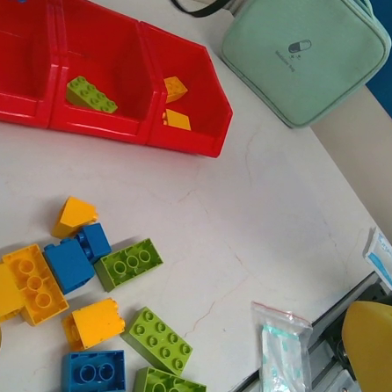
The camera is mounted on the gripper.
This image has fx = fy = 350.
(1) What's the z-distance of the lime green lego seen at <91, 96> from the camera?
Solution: 422 millimetres
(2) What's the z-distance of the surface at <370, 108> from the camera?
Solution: 776 millimetres
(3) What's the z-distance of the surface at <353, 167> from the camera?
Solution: 820 millimetres
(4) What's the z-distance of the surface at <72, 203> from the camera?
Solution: 325 millimetres
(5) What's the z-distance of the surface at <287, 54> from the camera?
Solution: 668 millimetres
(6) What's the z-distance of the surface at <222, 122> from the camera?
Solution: 491 millimetres
